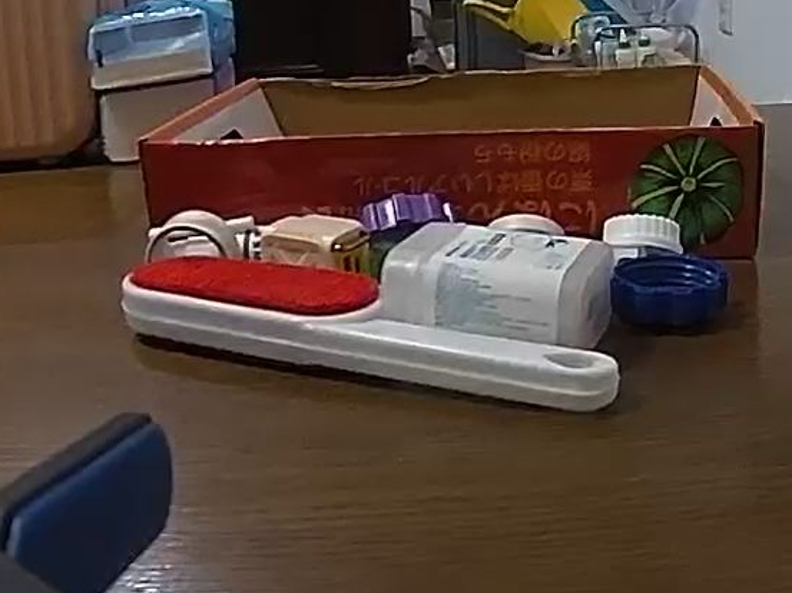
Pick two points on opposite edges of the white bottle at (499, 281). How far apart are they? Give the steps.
Physical size ≈ 9.1 cm
Edge pixels: (382, 265), (609, 297)
Size in the image = √((609 − 382)² + (297 − 265)²) = 229 px
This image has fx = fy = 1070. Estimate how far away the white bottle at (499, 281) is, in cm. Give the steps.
Distance from the camera = focal length × physical size / size in the image = 1070 × 9.1 / 229 = 42.5 cm
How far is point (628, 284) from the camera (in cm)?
45.4
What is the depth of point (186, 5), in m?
0.842
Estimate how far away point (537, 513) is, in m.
0.316
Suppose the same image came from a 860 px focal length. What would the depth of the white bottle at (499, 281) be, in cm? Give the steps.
Distance from the camera = focal length × physical size / size in the image = 860 × 9.1 / 229 = 34.2 cm
